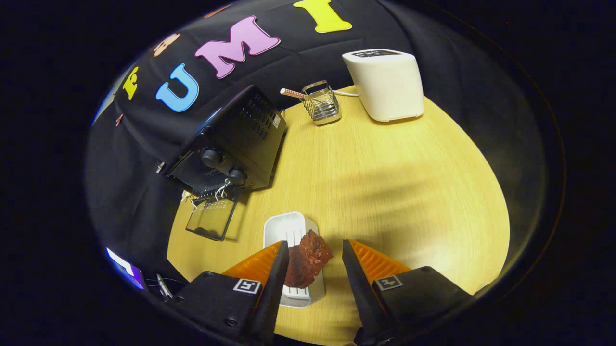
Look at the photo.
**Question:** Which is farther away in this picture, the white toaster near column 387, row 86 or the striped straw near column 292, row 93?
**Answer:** The striped straw sits farther back.

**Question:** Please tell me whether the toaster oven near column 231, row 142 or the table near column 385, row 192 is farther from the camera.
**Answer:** I think the toaster oven.

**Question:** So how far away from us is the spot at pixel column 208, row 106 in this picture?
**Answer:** Approximately 60.2 centimeters.

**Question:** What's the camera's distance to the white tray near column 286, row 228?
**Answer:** Roughly 23.2 centimeters from the viewpoint.

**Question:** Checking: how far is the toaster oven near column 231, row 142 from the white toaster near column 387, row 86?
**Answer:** Estimated: 28.9 centimeters.

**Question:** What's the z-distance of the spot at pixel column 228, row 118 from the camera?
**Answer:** Roughly 23.8 centimeters.

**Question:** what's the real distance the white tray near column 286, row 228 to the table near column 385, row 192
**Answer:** ~16.1 centimeters

